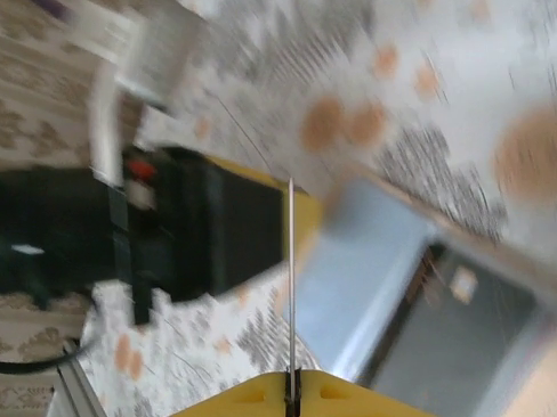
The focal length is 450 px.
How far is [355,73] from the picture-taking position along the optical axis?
0.930ft

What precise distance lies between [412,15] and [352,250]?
14.0 cm

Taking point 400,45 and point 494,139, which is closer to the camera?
point 494,139

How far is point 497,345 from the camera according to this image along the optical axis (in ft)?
0.571

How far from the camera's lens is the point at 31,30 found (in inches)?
21.90

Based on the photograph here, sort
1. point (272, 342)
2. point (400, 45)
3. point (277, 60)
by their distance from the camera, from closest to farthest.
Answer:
point (400, 45), point (272, 342), point (277, 60)

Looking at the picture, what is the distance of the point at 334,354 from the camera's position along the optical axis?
0.242 m

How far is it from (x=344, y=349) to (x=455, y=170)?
0.110 meters

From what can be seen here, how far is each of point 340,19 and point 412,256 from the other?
0.181m

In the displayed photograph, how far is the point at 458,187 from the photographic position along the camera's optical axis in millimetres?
209

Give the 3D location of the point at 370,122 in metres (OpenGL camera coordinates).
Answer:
(0.054, 0.051, -0.263)

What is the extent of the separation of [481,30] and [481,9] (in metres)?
0.012

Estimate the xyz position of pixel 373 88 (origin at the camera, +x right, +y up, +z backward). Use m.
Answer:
(0.057, 0.072, -0.268)

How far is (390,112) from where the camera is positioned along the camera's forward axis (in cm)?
25.3

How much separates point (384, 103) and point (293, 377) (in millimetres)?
207

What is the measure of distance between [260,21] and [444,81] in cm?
22.1

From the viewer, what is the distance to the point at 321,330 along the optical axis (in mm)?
254

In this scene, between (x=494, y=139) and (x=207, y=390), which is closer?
(x=494, y=139)

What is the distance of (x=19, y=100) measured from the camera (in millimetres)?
560

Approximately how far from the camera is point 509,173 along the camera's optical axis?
19.1 centimetres

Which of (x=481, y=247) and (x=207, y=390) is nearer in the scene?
(x=481, y=247)

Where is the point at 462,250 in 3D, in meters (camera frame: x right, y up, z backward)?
(0.083, -0.019, -0.198)

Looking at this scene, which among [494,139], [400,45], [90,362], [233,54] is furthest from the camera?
[90,362]
